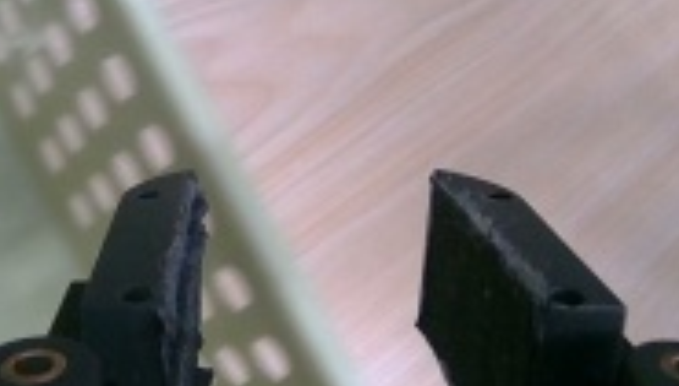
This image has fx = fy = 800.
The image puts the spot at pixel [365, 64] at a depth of 0.272m.
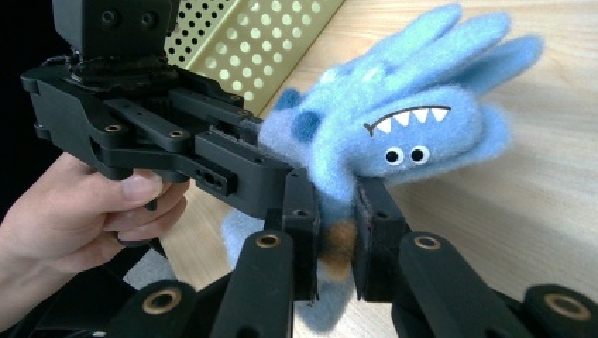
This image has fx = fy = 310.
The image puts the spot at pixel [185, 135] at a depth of 0.122m.
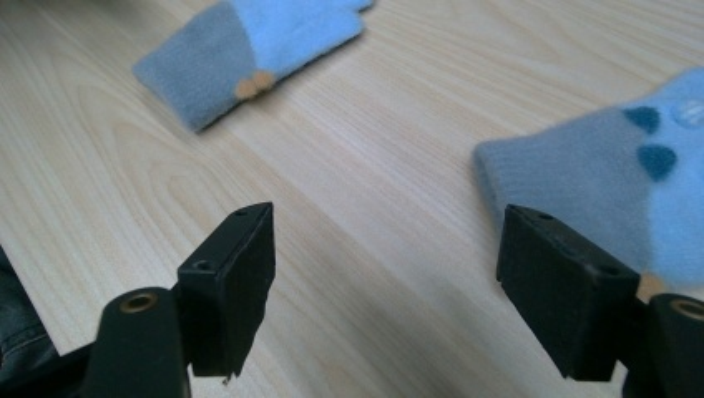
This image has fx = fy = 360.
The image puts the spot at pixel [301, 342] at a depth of 0.126m.
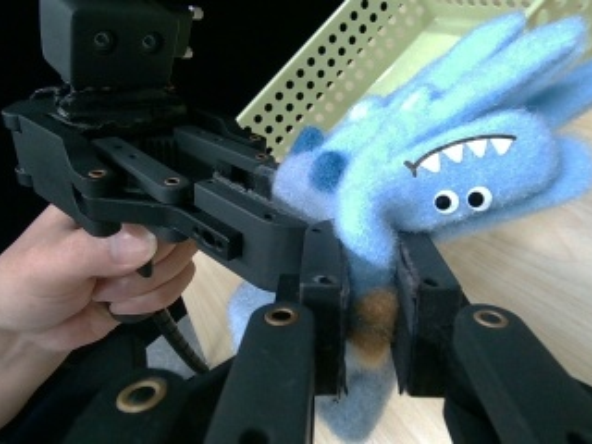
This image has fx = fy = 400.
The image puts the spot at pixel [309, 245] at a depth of 0.088m.
